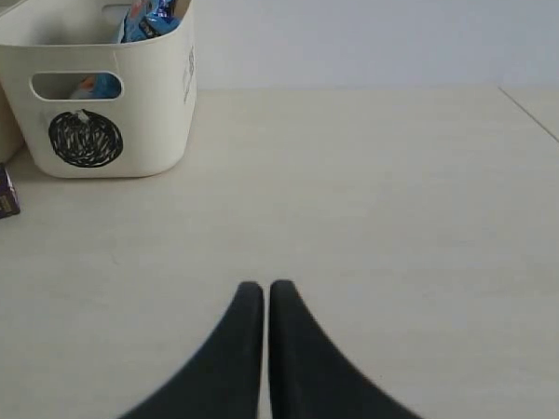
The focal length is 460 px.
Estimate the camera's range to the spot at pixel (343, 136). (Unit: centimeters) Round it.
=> 55 centimeters.
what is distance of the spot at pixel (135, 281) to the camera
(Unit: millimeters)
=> 360 millimeters.
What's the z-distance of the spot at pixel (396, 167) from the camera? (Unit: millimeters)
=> 498 millimeters.
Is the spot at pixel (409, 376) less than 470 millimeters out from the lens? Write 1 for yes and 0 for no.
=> 1
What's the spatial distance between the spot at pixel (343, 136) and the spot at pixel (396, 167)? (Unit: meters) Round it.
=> 0.08 meters.
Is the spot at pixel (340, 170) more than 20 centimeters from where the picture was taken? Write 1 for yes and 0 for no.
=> 1
